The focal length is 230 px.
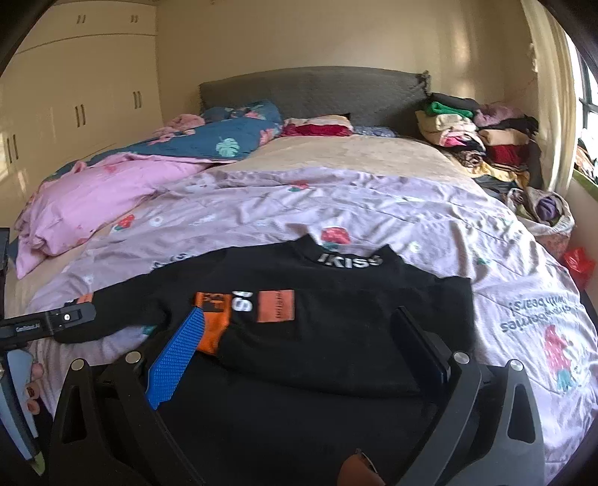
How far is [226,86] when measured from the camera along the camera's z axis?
5.632ft

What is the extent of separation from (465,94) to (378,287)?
2.398 metres

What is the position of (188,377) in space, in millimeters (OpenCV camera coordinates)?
(-111, 134, 187)

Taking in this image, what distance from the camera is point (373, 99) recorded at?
152.7 cm

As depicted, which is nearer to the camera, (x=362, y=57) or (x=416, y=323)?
(x=416, y=323)

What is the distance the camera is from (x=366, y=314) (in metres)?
0.249

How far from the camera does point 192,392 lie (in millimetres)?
171

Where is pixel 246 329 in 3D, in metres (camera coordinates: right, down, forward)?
(-0.057, 0.094, 0.242)

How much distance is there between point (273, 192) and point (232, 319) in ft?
1.247

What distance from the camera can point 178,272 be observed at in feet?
1.032

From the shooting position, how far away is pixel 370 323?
0.786 feet

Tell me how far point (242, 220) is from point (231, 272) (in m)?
0.179

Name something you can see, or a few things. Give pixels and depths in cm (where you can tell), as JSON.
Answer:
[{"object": "lilac bedspread", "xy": [373, 209], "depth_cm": 48.9}, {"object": "black sweatshirt", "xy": [336, 291], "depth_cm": 28.0}, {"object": "pink quilt", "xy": [93, 194]}, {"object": "headboard", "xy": [318, 90], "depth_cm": 160.1}]

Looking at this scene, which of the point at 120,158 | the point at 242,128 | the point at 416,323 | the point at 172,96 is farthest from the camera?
the point at 172,96

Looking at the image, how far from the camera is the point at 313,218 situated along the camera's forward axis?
1.490 ft

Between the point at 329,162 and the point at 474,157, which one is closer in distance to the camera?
the point at 329,162

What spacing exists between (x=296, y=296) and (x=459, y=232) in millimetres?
359

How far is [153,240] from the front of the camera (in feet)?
1.342
